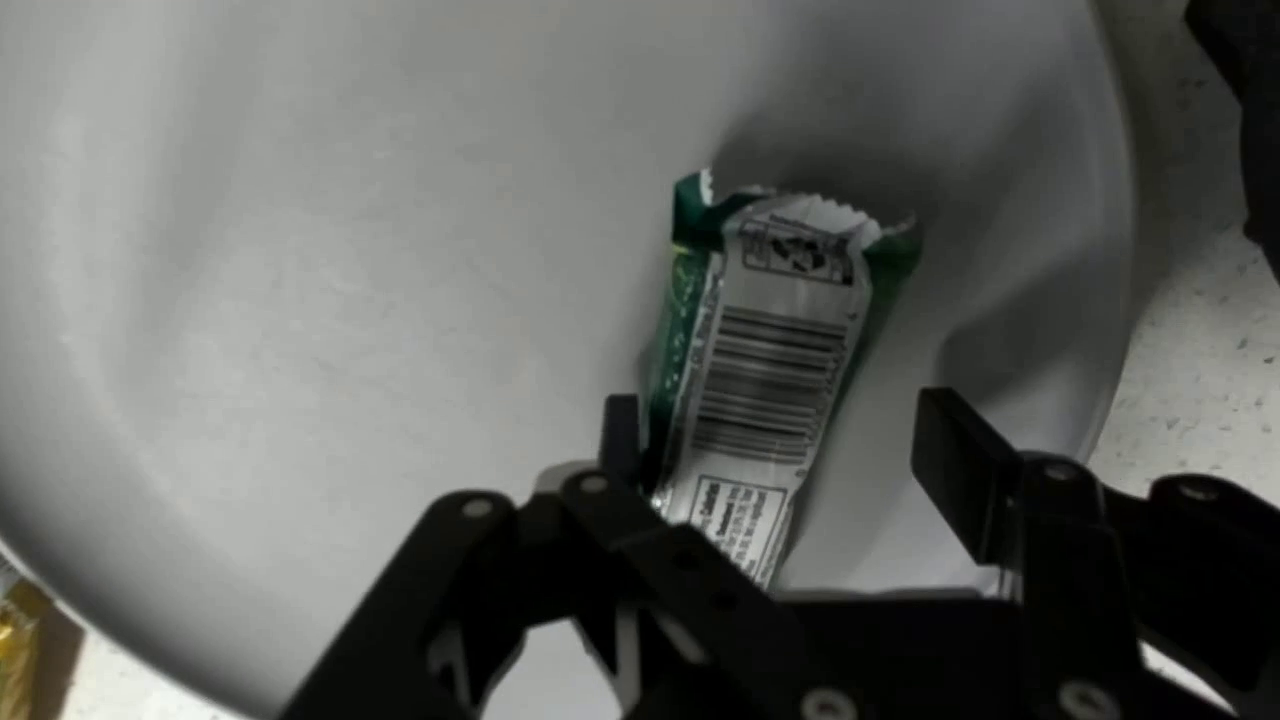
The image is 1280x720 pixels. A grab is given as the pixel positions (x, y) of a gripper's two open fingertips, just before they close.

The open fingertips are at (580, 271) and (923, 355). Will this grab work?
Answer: Yes

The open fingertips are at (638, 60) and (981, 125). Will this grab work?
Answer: No

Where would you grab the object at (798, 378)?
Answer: [[592, 324], [859, 379]]

